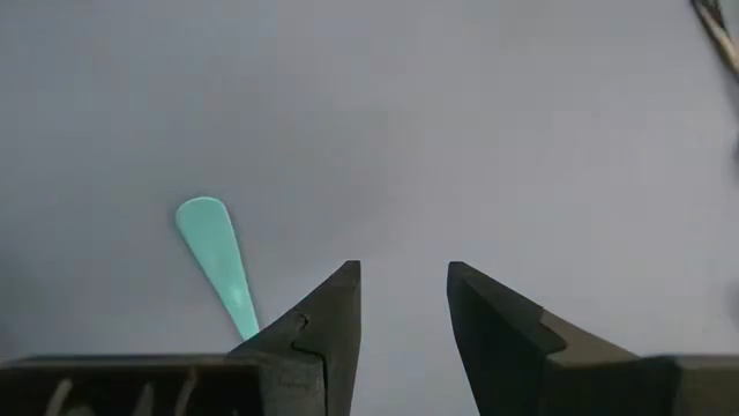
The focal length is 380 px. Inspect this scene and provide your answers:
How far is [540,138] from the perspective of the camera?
0.616ft

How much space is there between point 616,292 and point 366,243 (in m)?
0.179

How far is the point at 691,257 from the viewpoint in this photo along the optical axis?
26.0cm

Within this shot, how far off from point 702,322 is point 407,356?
0.843ft

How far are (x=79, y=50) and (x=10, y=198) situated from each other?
0.052 meters

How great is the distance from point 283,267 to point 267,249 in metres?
0.011

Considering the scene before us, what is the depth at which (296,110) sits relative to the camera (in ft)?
0.471

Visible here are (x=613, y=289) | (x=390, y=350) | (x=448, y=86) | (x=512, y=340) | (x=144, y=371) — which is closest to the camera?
(x=144, y=371)

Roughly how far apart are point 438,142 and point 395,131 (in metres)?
0.022

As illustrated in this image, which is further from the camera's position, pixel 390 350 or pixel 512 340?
pixel 390 350

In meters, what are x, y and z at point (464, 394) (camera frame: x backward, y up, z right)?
(-0.214, -0.105, 0.053)

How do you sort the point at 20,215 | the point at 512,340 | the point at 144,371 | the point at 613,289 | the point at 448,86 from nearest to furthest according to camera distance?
the point at 144,371 < the point at 512,340 < the point at 20,215 < the point at 448,86 < the point at 613,289

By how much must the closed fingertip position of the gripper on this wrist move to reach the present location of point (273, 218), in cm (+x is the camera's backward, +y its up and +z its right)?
(-4.1, 1.6, -5.0)

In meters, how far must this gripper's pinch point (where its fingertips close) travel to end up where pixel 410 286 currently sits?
0.075

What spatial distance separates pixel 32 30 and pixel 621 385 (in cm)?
16.6

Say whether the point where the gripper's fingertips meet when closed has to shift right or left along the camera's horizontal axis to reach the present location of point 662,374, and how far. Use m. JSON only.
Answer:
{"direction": "right", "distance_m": 0.019}

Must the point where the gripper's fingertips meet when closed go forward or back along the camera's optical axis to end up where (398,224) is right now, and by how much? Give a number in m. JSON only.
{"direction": "forward", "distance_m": 0.062}

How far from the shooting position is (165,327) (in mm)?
146

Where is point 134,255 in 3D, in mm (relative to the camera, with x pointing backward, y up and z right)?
(-136, -16, -87)

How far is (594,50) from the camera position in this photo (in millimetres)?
186

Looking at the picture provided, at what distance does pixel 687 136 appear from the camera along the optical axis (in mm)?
227

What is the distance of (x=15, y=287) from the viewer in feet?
0.413

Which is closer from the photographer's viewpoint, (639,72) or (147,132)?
(147,132)

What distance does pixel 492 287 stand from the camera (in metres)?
0.087

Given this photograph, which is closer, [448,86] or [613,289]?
[448,86]

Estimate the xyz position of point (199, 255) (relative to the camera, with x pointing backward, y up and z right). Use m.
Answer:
(-0.144, -0.017, -0.067)

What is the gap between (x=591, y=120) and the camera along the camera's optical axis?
0.197m
